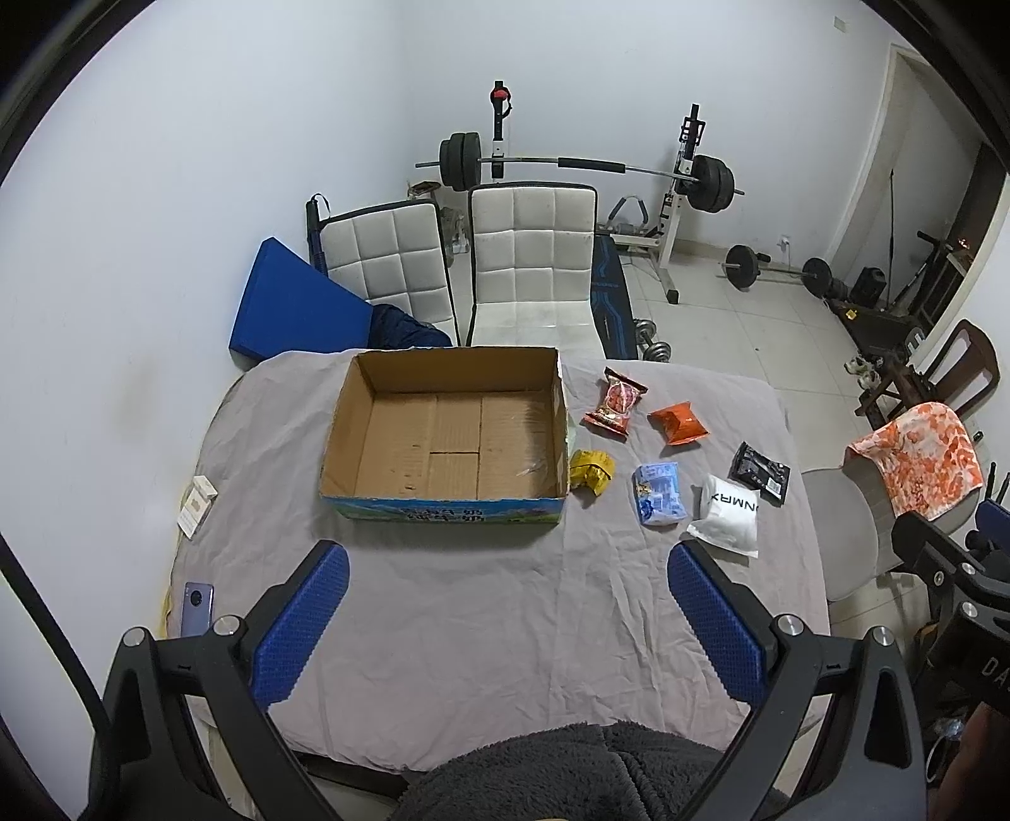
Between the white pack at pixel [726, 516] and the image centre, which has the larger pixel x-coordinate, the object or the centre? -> the object
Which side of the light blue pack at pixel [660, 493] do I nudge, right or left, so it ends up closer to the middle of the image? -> right
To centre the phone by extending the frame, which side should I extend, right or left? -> left
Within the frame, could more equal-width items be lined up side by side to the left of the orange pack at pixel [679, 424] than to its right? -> yes
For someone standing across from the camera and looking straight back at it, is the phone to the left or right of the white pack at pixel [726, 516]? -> right
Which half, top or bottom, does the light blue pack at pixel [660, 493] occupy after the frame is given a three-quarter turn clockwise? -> top
